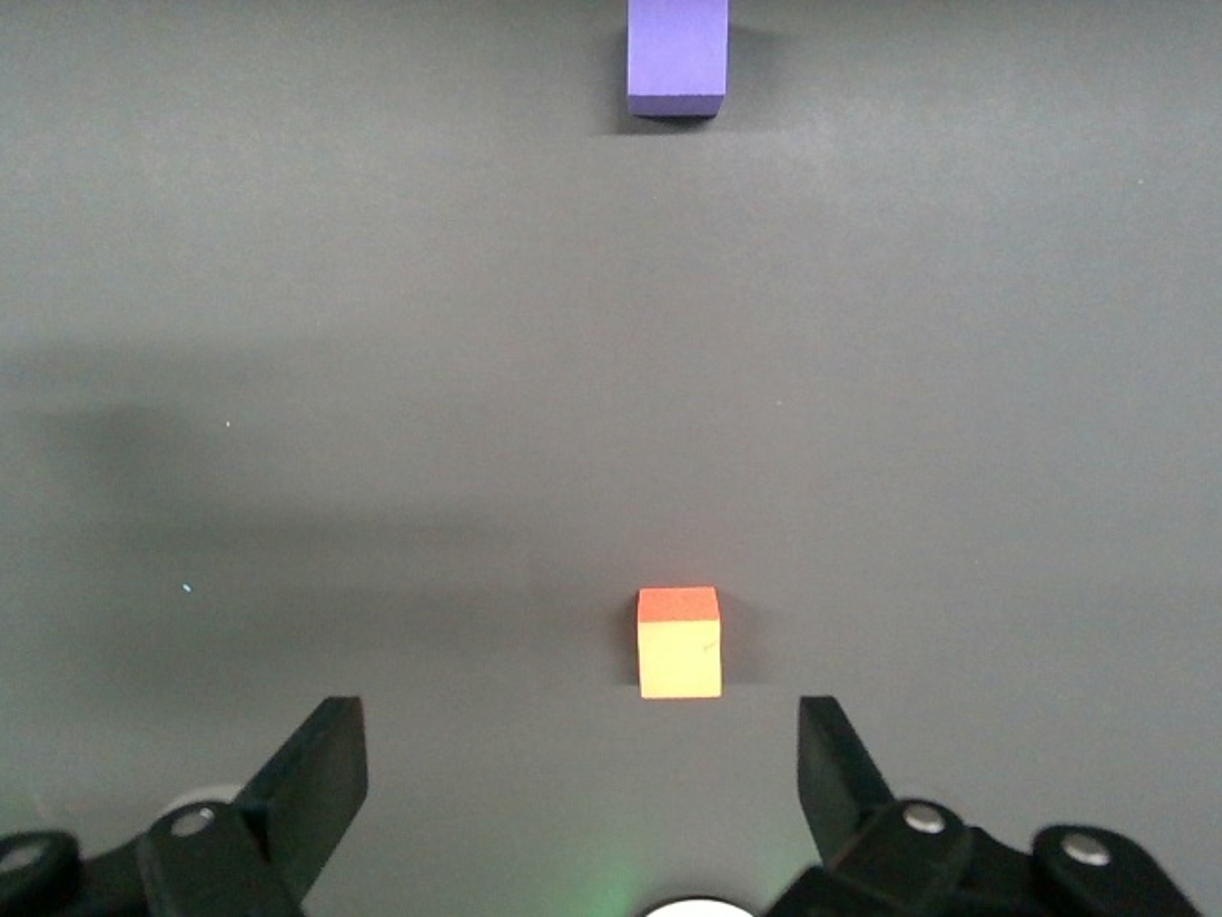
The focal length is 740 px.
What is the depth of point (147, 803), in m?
0.669
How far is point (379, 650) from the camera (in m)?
0.622
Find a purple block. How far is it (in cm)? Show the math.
Pixel: (676, 37)
Edge pixels: (629, 58), (726, 58)
Span in the image = 726 - 629 = 97 px
Actual span: about 6.0 cm
Depth = focal length * actual span / span in the image = 740 * 6.0 / 97 = 45.8 cm
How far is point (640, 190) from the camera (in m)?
0.525
